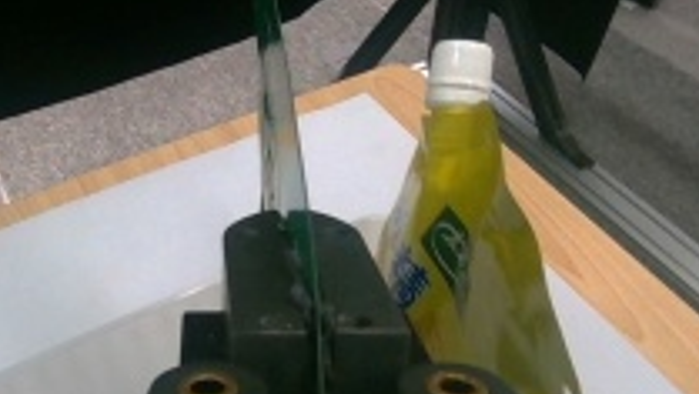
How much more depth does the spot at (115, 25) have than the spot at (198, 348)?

The spot at (115, 25) is more remote from the camera than the spot at (198, 348) by 120.5 centimetres.

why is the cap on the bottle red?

the cap isn't red, it's white.

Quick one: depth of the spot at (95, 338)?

The spot at (95, 338) has a depth from the camera of 29.3 centimetres.

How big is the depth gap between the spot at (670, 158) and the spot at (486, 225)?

How much farther the spot at (670, 158) is than the spot at (486, 225) from the camera: 129.8 centimetres.

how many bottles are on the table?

there's one bottle on the table.

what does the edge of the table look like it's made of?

it looks like light wood, or something with a wood finish.

